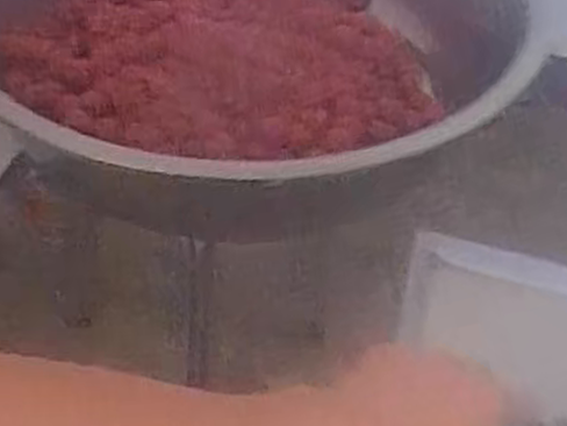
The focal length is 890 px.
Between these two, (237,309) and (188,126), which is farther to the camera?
(237,309)

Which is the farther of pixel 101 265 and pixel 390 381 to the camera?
pixel 101 265

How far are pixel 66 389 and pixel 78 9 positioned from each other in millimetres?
862

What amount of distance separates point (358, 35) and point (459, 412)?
763 millimetres

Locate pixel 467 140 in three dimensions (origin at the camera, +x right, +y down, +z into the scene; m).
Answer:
(0.392, -0.156, 1.917)

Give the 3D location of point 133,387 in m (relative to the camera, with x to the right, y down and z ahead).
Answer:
(-0.070, 0.080, 0.420)

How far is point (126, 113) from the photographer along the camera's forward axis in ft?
3.46

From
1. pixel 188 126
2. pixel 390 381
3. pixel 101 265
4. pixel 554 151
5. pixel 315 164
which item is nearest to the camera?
pixel 390 381

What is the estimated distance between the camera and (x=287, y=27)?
1.13m

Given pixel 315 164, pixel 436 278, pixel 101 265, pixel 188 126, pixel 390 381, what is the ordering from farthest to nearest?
pixel 101 265 > pixel 188 126 > pixel 315 164 > pixel 436 278 > pixel 390 381

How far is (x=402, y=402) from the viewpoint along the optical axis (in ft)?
1.50

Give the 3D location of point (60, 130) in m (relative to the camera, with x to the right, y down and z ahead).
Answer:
(-0.215, -0.079, 0.851)

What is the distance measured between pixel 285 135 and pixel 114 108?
0.21 metres

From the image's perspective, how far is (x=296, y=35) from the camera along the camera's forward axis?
112.2 centimetres

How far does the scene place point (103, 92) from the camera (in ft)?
3.45

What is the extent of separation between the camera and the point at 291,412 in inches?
17.09

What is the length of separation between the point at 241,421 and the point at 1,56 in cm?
81.0

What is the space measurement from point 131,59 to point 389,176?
93.5 centimetres

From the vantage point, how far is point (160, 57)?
109.4 centimetres

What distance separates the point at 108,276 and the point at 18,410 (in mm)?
1048

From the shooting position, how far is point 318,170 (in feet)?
2.79

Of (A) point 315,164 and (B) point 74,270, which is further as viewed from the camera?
(B) point 74,270

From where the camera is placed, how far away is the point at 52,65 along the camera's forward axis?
1078 millimetres
